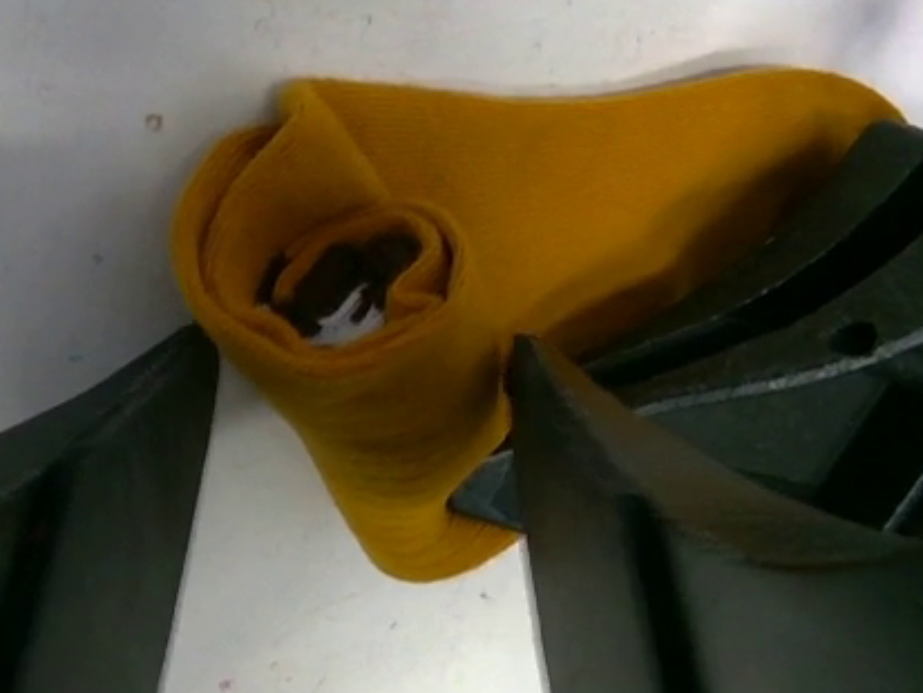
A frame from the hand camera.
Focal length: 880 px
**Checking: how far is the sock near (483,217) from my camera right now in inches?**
6.7 inches

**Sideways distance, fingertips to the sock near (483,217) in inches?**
right by 0.9 inches

